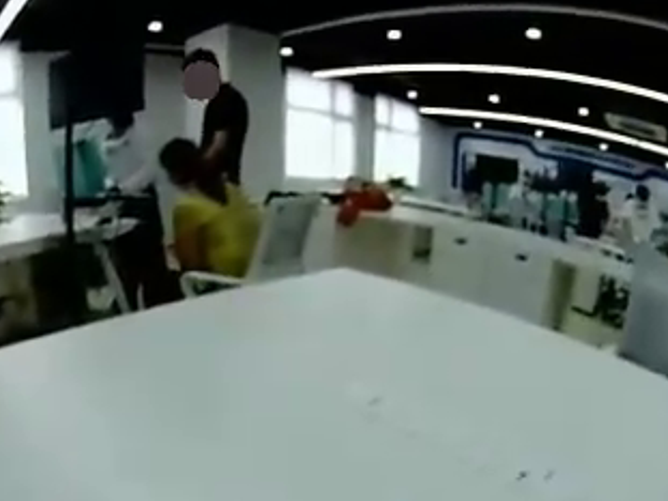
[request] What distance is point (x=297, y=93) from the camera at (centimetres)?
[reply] 523.5 centimetres
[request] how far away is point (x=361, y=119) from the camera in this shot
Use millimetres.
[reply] 5870 millimetres
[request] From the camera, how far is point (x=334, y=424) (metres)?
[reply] 0.458 metres
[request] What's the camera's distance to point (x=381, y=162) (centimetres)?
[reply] 599.6 centimetres
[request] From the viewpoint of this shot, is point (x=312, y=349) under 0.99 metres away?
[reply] yes
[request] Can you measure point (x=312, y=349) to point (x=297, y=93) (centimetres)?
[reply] 502.1 centimetres
